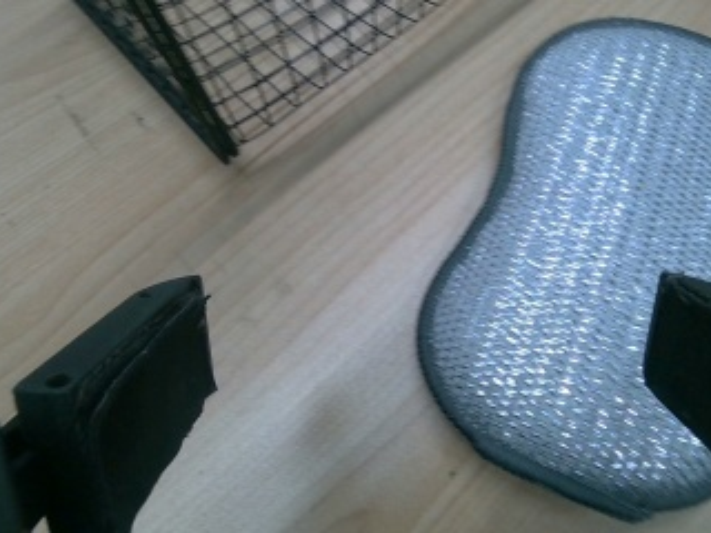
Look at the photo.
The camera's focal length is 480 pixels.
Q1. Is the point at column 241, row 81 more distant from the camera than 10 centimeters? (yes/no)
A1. yes

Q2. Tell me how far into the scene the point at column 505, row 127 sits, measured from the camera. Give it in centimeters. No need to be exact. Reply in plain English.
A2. The point at column 505, row 127 has a depth from the camera of 17 centimeters.

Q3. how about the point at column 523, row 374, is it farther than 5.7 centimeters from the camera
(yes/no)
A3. yes

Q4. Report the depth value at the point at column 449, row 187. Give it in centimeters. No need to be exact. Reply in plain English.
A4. The point at column 449, row 187 lies at roughly 18 centimeters from the camera.

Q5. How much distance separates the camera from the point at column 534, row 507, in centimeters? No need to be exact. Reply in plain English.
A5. The range from the camera to the point at column 534, row 507 is 14 centimeters.

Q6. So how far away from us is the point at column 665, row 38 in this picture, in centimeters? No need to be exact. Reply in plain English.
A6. Judging by eye, the point at column 665, row 38 is 17 centimeters from the camera.

